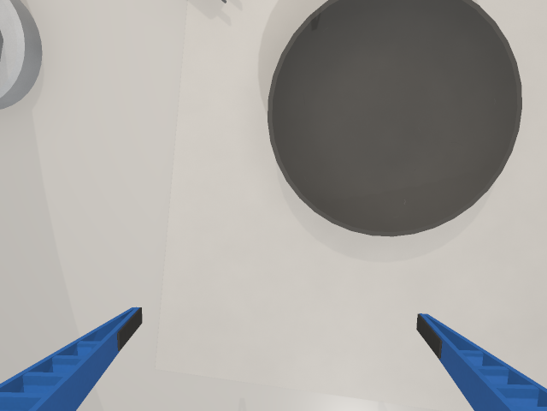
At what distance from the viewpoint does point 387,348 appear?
0.291 metres

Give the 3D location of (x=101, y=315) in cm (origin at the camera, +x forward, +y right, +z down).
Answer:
(29.7, -13.9, 8.9)

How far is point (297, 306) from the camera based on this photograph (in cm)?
28.8

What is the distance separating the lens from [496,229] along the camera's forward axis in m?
0.273

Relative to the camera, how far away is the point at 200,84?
0.266 meters

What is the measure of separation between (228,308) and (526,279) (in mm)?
228

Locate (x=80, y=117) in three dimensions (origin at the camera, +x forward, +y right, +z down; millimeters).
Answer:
(274, -143, -65)

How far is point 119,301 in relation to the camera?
0.966 ft

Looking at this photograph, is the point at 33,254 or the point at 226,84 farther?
the point at 33,254

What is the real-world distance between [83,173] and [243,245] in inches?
5.25

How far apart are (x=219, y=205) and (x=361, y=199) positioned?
10.5 centimetres

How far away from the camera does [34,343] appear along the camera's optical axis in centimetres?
30.3

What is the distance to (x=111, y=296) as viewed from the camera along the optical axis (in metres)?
0.294

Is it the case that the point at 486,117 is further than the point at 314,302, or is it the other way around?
the point at 314,302

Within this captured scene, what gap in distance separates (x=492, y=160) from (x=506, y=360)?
0.537 ft

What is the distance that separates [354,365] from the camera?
0.964 ft

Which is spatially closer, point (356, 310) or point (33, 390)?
point (33, 390)

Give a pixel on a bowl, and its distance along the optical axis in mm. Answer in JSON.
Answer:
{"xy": [394, 111], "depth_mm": 259}
